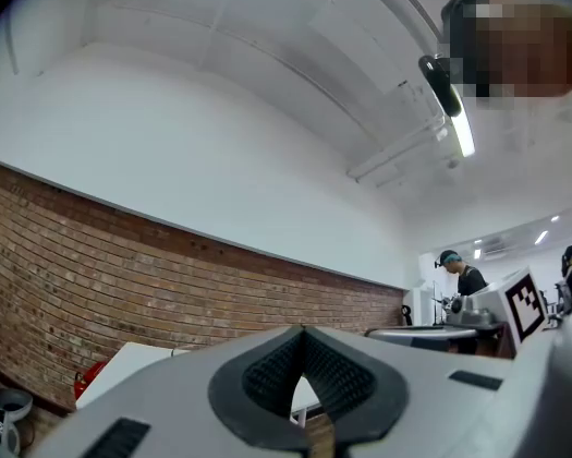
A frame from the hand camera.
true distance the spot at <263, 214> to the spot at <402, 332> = 118cm.
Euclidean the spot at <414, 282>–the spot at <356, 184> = 209cm.
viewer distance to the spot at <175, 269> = 93cm.
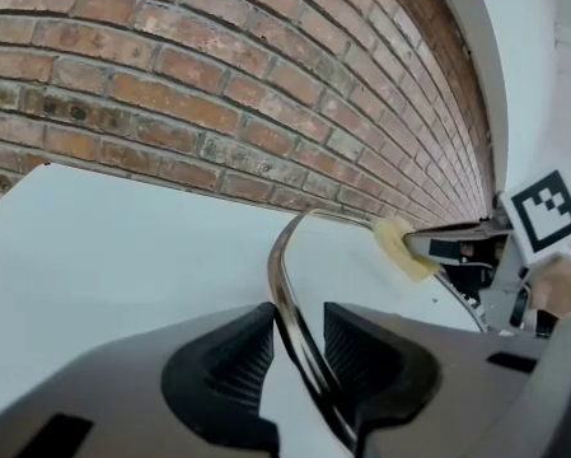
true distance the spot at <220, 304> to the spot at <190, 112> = 31cm.
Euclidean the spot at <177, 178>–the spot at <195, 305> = 29cm.
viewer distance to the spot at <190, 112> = 28cm.
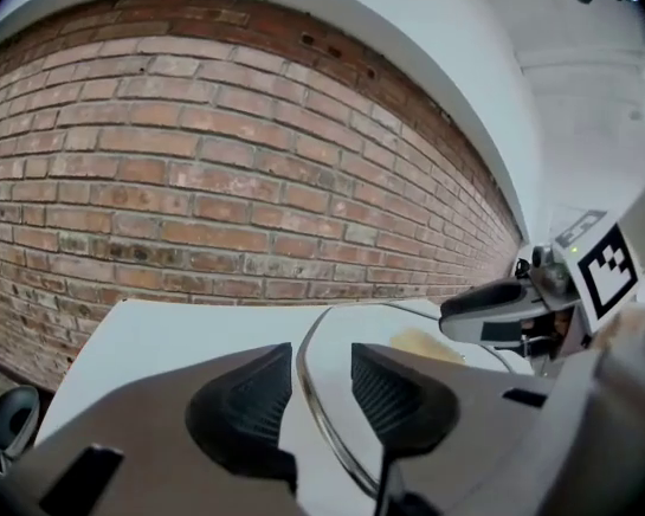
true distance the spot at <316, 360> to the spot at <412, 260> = 57cm.
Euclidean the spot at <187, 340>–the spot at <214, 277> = 21cm.
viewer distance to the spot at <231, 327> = 25cm.
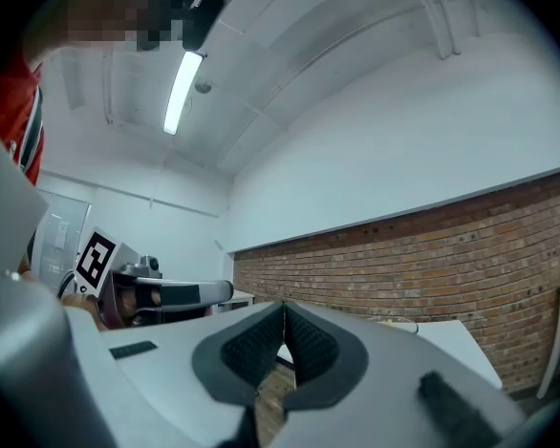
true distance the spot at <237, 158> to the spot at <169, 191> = 146cm.
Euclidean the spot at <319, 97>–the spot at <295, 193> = 144cm.
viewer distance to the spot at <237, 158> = 272cm.
